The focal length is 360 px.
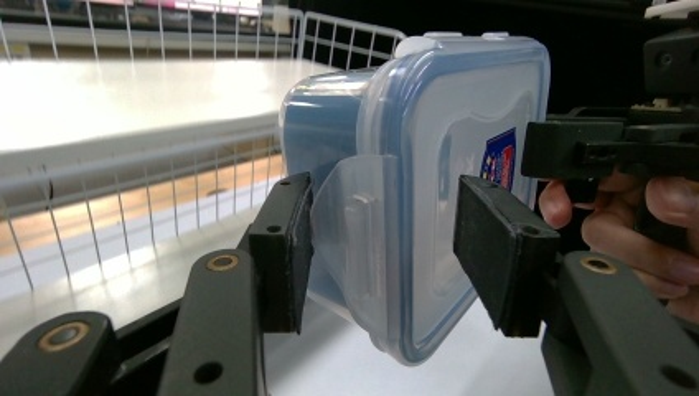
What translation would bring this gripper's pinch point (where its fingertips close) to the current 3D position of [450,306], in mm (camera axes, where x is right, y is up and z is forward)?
(32, -38, 34)

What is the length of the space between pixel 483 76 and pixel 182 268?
34.0cm

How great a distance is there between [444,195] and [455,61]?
0.132 feet

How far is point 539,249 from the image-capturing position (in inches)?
2.78

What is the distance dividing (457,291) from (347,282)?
5.9cm

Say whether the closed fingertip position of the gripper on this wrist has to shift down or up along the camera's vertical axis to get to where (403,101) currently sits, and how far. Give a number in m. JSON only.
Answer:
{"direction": "up", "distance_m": 0.030}

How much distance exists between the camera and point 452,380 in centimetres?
30.7

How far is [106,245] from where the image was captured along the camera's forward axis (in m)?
0.38

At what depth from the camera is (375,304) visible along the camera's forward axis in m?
0.11

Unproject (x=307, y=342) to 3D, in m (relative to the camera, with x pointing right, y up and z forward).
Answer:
(-0.036, -0.129, 0.318)

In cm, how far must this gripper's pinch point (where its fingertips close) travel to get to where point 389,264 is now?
1.8

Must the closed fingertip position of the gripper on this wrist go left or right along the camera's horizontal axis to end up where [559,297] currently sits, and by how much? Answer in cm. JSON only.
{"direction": "right", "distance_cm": 2.9}

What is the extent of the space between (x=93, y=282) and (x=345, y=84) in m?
0.33

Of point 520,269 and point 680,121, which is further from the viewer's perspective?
point 680,121

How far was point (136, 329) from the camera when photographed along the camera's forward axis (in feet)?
0.21

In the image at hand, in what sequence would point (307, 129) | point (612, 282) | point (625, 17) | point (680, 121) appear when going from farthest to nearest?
point (625, 17) → point (680, 121) → point (307, 129) → point (612, 282)

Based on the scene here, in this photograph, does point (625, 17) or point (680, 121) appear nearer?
point (680, 121)

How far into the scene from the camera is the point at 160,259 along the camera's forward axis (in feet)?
1.20

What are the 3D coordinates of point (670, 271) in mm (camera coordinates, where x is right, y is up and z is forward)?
(156, -36, 171)

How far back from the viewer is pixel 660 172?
14.2 centimetres

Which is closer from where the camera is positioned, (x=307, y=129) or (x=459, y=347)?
(x=307, y=129)

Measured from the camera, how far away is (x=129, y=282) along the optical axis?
33.1cm

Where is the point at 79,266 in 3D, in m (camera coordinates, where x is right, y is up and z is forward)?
(-0.265, -0.068, 0.350)

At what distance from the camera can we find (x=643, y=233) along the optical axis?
18.3 centimetres

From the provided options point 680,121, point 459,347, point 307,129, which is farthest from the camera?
point 459,347

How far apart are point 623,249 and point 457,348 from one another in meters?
0.20

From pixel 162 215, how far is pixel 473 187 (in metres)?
0.44
